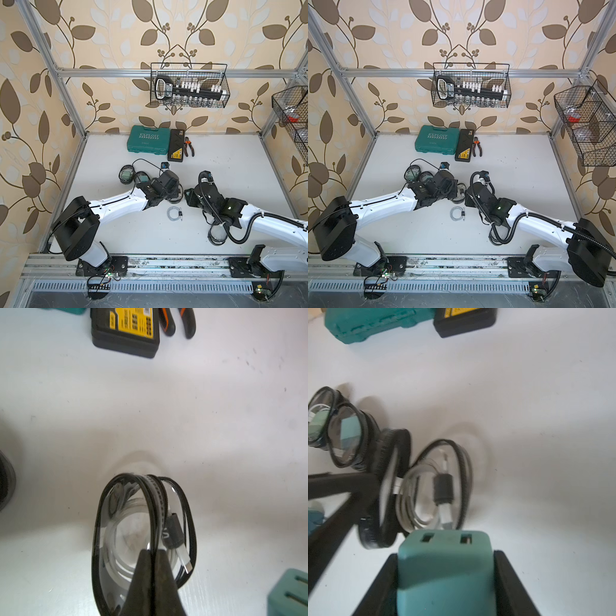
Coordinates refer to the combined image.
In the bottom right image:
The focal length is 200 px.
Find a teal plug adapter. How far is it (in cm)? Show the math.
Position in the image: (446, 574)
Opposite edges: (397, 581), (494, 581)
Apparent size = 494 - 397 = 97 px
Physical size ≈ 3.8 cm
Depth = focal length × physical size / apparent size = 200 × 3.8 / 97 = 7.8 cm
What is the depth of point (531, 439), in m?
0.213
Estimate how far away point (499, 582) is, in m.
0.078
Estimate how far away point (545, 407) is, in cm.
21.6
